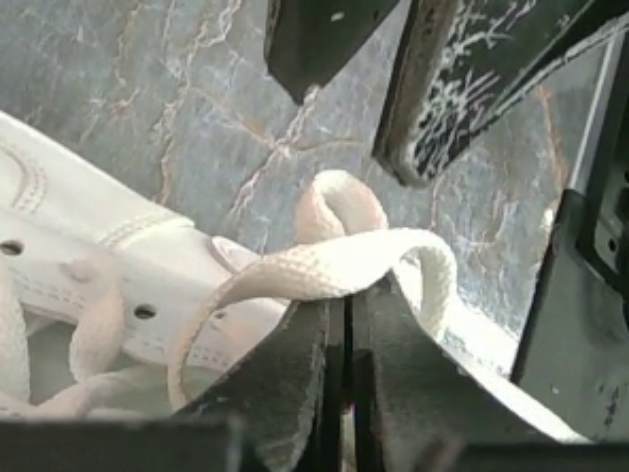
sensor-to-spot at (158, 409) distance	141 mm
the spot at (587, 32) camera distance	128 mm
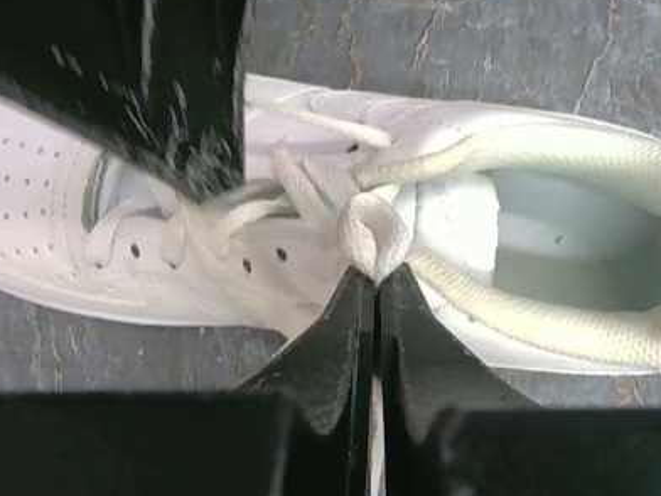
sensor-to-spot at (356, 41) distance	276 mm
the spot at (427, 289) camera distance	156 mm
